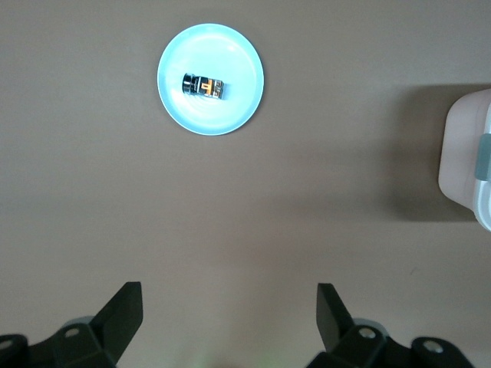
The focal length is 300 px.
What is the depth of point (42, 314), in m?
0.640
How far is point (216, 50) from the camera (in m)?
0.516
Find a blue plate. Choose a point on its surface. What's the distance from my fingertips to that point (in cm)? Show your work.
Where the fingertips would meet: pixel (229, 299), depth ~ 16.4 cm
Blue plate: pixel (213, 51), depth ~ 51.7 cm
Forward = object depth - fingertip depth = 51.7 - 16.4 = 35.3 cm
Right of the fingertips ~ -4.9 cm
Down from the fingertips ~ -29.9 cm
Total distance = sqrt(forward**2 + right**2 + down**2) = sqrt(35.3**2 + (-4.9)**2 + (-29.9)**2) = 46.5 cm
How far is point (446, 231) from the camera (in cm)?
58.9
